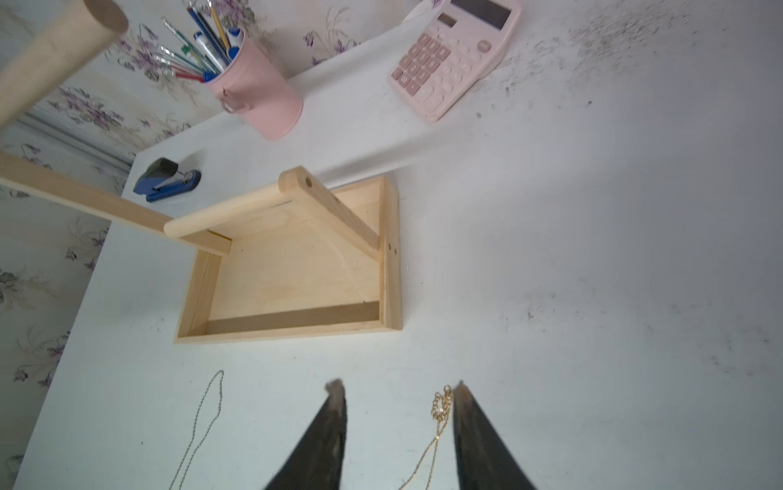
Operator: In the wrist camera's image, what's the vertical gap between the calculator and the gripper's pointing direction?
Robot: Up by 13.0 cm
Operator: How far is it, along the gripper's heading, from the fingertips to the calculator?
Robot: 33.8 cm
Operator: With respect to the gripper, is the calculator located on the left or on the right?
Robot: Right
